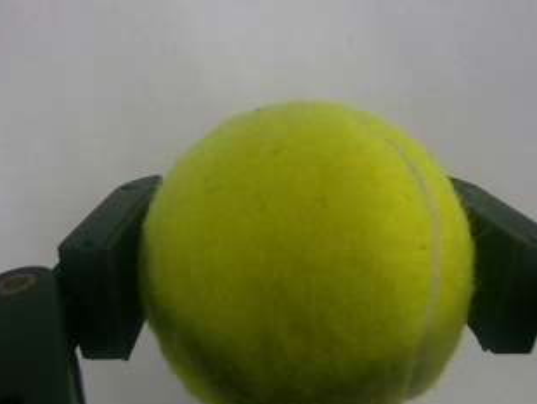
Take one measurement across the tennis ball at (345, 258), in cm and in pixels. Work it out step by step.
Actual size ≈ 6.6 cm
Endpoints: (141, 258), (472, 258)
Size in the image = 472 - 141 = 331 px
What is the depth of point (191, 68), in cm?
16.3
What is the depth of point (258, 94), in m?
0.163
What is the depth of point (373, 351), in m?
0.060
